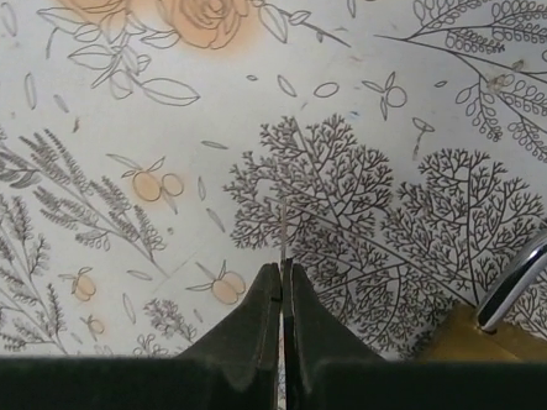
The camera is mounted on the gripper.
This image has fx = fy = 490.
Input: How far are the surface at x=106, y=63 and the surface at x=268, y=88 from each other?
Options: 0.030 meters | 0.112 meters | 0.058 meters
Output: 0.058 meters
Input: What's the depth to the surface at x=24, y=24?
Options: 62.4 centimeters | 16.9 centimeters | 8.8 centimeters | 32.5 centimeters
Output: 16.9 centimeters
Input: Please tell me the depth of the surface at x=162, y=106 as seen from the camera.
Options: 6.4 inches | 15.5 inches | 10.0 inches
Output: 6.4 inches
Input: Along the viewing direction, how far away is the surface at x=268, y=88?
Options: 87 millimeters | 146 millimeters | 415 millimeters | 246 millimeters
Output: 146 millimeters
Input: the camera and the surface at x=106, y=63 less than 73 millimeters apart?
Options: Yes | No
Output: No
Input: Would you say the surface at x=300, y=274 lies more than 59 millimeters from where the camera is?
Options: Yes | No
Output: Yes
